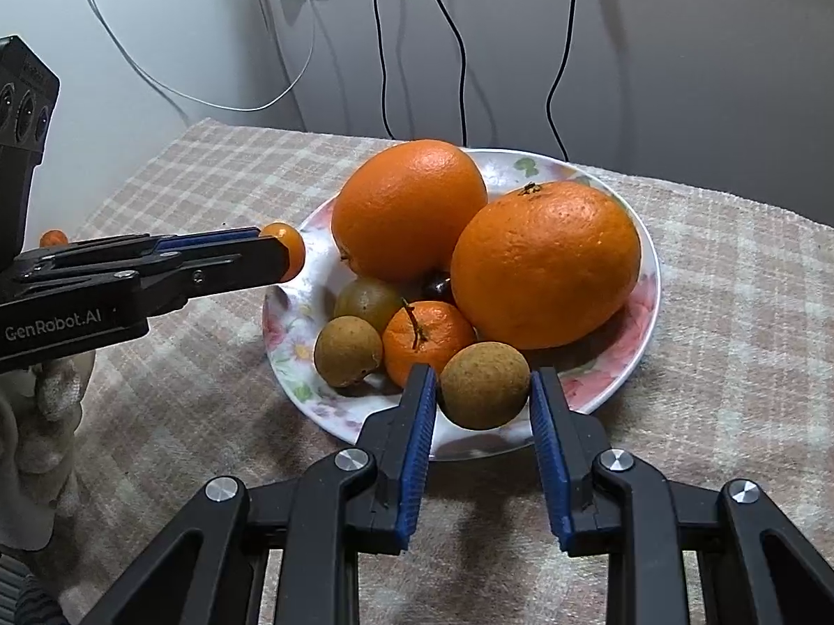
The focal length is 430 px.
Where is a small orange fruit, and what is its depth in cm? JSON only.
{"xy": [441, 331], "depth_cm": 15.6}
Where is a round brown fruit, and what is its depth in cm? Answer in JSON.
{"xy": [484, 384], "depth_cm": 11.2}
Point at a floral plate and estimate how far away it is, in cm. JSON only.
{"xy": [593, 366], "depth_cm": 15.1}
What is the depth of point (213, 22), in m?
0.423
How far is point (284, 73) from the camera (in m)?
0.572
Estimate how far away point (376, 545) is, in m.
0.064
